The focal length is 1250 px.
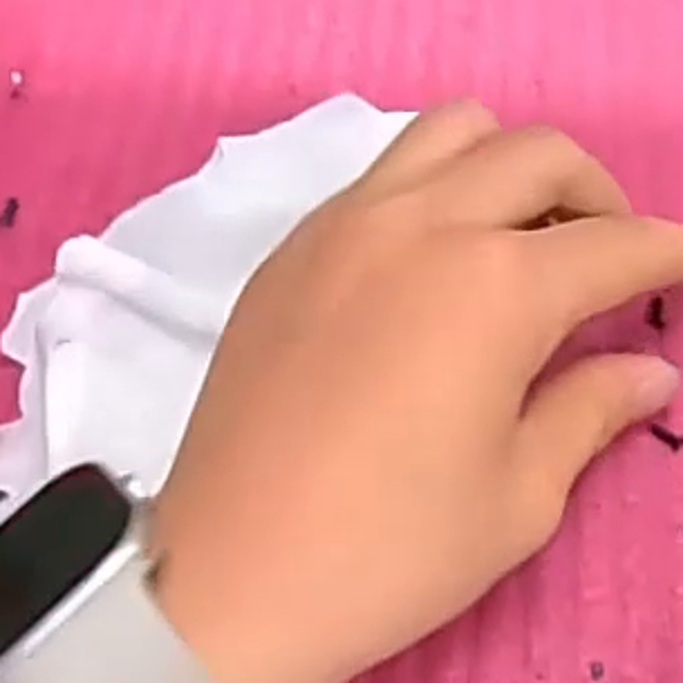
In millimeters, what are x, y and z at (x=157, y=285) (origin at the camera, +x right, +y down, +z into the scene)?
(-42, -13, 294)

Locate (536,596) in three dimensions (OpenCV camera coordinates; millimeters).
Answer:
(42, 55, 274)

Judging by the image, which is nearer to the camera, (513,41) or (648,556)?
(648,556)

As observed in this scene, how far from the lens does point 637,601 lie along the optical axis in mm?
271

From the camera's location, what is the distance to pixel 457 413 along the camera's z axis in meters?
0.218

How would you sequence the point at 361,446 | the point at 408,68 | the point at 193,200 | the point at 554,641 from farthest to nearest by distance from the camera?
1. the point at 408,68
2. the point at 193,200
3. the point at 554,641
4. the point at 361,446

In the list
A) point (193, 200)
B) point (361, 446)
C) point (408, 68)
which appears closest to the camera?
point (361, 446)

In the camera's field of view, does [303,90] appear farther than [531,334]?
Yes

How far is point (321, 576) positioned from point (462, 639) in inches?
2.59

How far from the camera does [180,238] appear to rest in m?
0.302

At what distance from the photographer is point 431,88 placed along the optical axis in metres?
0.338

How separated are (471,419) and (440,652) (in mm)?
72

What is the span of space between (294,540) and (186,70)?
0.174 metres

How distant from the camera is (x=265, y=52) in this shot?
0.350 meters

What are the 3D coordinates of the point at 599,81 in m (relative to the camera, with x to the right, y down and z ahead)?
(0.072, -0.072, 0.340)

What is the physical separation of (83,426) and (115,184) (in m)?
0.081

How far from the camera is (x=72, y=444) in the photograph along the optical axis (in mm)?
273

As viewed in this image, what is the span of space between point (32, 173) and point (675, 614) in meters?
0.194

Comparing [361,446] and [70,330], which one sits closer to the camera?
[361,446]

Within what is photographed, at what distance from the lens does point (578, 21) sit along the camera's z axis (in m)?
0.349

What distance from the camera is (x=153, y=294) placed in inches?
11.52

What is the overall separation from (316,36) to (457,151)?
11.1 cm

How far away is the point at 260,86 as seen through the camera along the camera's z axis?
1.130 feet
